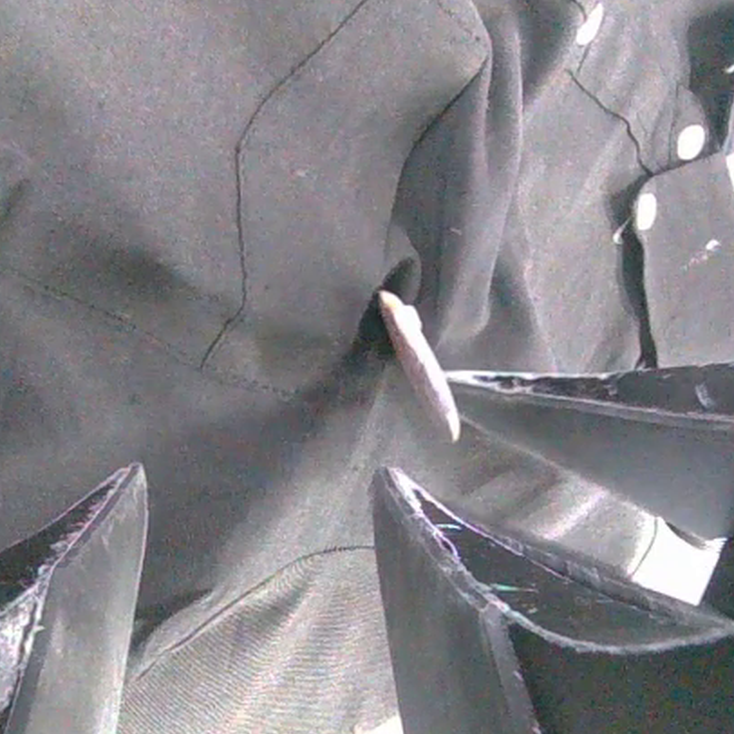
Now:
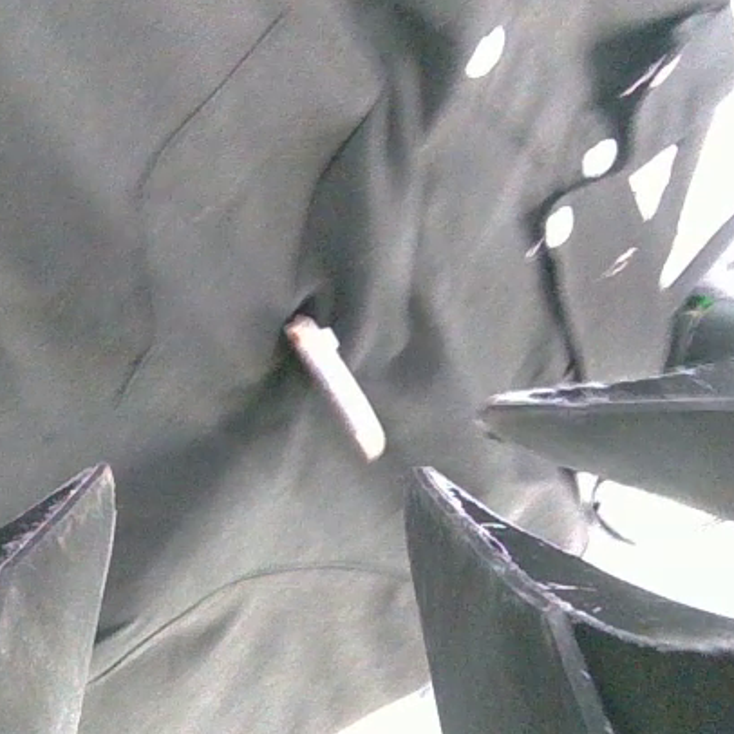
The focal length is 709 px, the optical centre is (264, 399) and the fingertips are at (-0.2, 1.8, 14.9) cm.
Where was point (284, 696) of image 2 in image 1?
[344, 676]
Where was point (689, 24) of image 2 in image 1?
out of view
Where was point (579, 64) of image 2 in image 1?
[676, 41]
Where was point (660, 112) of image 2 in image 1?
out of view
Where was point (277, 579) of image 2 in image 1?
[346, 556]
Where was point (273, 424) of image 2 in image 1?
[351, 398]
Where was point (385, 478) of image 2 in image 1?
[460, 458]
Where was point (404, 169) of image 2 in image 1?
[503, 139]
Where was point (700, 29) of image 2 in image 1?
out of view
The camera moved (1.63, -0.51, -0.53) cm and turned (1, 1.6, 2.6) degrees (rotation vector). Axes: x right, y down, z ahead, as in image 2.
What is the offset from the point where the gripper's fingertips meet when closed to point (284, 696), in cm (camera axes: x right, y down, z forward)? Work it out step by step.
In image 1: (344, 676)
Lens distortion: small
Without the rotation = (344, 676) rotated by (-1, -1.6, -2.6) degrees = (337, 686)
Parallax in x = 337 - 284 = 53 px
Pixels from centre = 337 - 264 = 73 px
Depth = (focal length * move right - pixels from centre * move ahead) / parallax = (709 * 1.63 - 73 * (-0.53)) / 53 = (1155.67 - (-38.69)) / 53 = 1194.36 / 53 = 22.5 cm
Right of the camera = (x - centre x) * depth / focal length = (284 - 264) * 22.5 / 709 = 0.6 cm
Down from the camera = (y - centre y) * depth / focal length = (696 - 399) * 22.5 / 709 = 9.4 cm
From the fingertips = (right, down, depth) - fingertips = (0.6, 9.4, 22.5) - (-0.2, 1.8, 14.9) = (0.8, 7.6, 7.6) cm
Is that point where the fingertips would close? no
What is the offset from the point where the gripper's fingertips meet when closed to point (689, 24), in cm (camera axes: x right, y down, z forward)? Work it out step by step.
In image 1: out of view, so can't triangulate
Estimated depth: about 25.1 cm
Right of the camera: about 15.3 cm
Down from the camera: about -13.5 cm
From the fingertips = (right, down, depth) - fingertips = (15.3, -13.5, 25.1) - (-0.2, 1.8, 14.9) = (15.5, -15.3, 10.2) cm
Is that point where the fingertips would close? no
